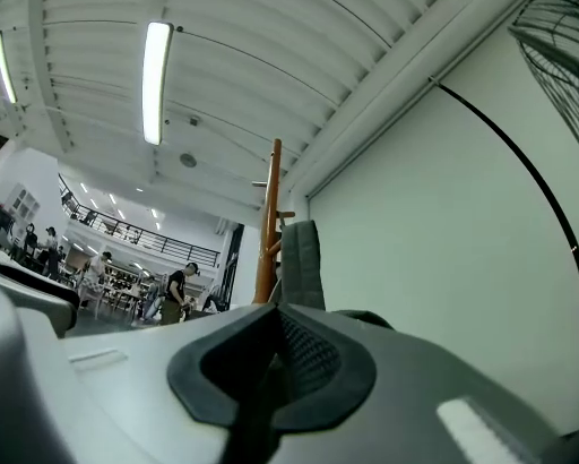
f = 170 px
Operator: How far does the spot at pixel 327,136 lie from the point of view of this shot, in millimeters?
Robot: 1573 mm
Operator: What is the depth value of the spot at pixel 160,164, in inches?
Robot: 79.8 in
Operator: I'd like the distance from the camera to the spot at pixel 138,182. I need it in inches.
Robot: 81.6 in
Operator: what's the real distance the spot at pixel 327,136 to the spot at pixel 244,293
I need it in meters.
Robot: 2.622 m
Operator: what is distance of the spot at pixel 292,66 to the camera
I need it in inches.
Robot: 42.9 in
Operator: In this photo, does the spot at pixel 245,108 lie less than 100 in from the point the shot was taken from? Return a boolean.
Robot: true
